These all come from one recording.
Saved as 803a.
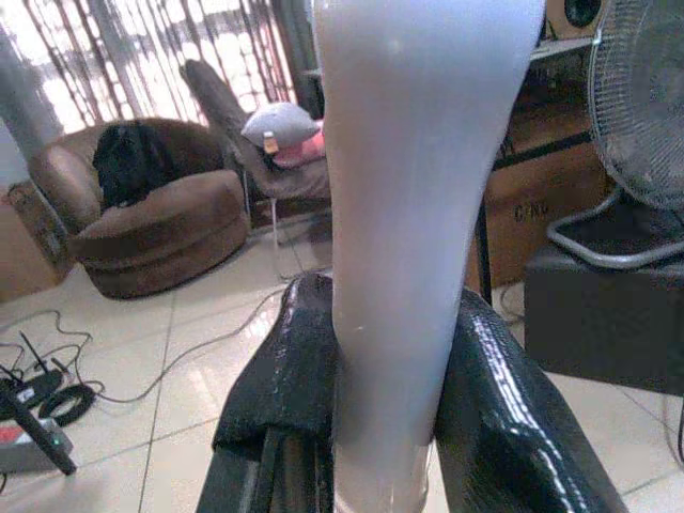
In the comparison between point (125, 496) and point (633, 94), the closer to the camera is point (633, 94).
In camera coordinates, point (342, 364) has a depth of 0.070 meters.
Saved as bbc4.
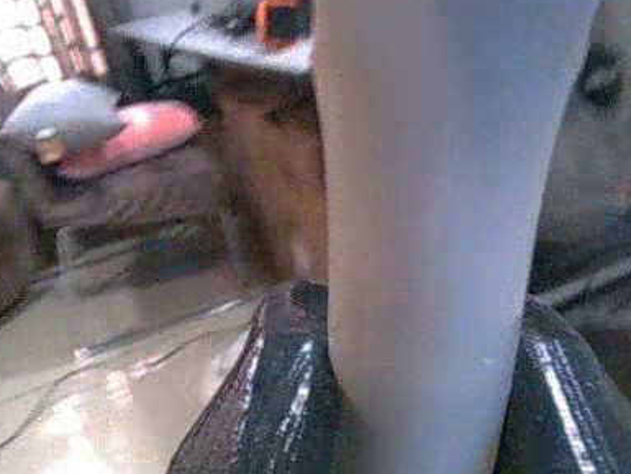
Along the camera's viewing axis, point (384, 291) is 0.063 meters out.
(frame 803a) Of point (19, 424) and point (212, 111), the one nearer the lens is point (19, 424).
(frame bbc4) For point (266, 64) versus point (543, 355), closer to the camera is point (543, 355).
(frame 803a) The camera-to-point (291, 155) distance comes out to 1.440 meters.
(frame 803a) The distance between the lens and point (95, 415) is 1.166 meters.
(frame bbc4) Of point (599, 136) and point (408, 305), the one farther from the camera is point (599, 136).
